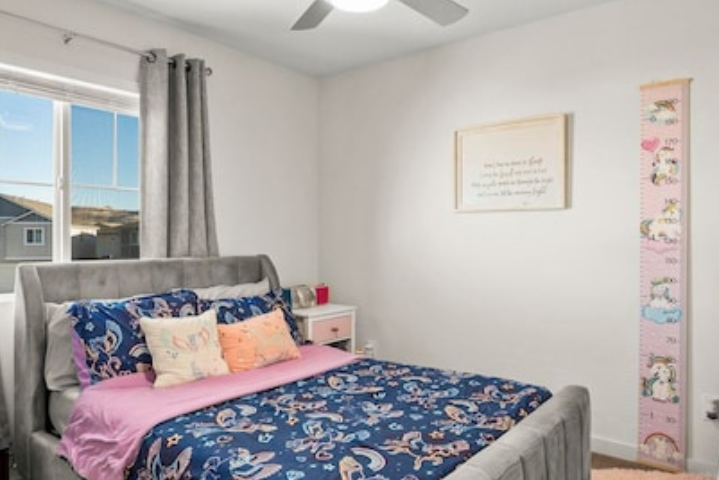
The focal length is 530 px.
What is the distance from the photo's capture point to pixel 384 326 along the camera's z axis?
4.13 m

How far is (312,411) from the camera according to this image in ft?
6.88

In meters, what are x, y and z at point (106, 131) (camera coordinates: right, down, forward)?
(-1.56, -0.67, 3.17)

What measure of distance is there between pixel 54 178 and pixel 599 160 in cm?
317

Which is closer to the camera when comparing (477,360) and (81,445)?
(81,445)

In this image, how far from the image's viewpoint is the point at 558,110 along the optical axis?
10.8 ft

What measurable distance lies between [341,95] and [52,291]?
8.73 ft

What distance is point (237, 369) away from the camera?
104 inches

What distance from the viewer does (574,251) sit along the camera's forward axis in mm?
3248

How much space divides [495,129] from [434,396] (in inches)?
76.9

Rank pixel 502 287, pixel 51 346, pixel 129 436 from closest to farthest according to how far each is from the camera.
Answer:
pixel 129 436 < pixel 51 346 < pixel 502 287

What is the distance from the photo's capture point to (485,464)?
5.35 ft

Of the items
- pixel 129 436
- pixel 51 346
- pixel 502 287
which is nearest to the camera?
pixel 129 436

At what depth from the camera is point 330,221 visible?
445 cm

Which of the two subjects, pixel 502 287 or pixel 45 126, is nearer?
pixel 45 126

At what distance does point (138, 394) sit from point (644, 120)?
9.71ft

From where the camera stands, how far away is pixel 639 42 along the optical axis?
3020 mm

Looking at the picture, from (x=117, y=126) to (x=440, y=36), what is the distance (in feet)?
7.19

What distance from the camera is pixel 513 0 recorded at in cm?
305

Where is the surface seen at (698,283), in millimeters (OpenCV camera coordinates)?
(1786, 231, 2865)

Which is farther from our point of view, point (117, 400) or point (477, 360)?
point (477, 360)

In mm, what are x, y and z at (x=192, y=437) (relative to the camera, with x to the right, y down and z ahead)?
(-578, 684, 1807)

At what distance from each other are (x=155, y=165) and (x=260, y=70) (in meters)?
1.26
